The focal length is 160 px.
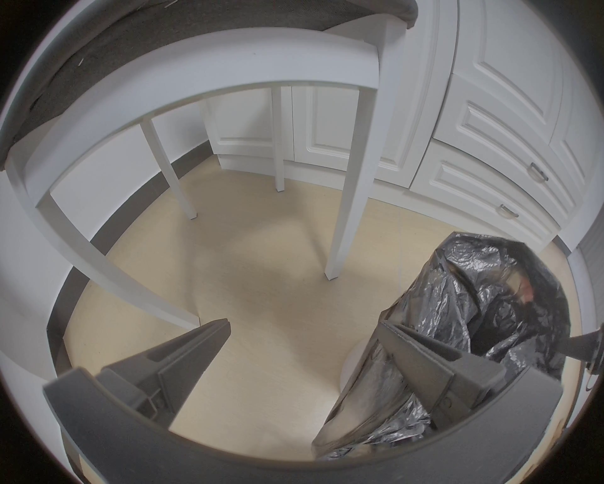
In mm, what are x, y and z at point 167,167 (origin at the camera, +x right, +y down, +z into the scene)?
(-366, -203, 342)

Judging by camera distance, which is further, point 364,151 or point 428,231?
point 428,231

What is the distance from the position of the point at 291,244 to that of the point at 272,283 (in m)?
0.12

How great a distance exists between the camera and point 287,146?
504 millimetres

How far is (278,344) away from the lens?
28.7 centimetres

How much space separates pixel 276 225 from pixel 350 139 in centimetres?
33.8

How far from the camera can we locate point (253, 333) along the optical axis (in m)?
0.30

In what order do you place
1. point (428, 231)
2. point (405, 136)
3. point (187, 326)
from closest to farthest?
point (187, 326) → point (405, 136) → point (428, 231)

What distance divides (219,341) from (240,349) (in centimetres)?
26.3

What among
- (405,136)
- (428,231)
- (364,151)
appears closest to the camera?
(364,151)

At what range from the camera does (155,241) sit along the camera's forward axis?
1.446 ft

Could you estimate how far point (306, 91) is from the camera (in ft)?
1.14

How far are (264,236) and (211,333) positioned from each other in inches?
15.15

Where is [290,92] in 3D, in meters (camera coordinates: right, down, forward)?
(-0.031, -0.424, 0.363)

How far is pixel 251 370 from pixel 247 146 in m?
0.68

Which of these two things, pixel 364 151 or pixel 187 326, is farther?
pixel 187 326

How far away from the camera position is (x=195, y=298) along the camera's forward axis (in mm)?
337

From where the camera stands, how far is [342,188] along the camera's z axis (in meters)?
0.57

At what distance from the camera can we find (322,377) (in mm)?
250

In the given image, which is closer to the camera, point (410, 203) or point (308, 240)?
point (308, 240)

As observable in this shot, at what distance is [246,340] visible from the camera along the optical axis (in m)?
0.29

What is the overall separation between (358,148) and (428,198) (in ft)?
1.59

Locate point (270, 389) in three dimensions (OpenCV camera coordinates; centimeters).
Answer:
(-5.8, 27.2, 23.5)
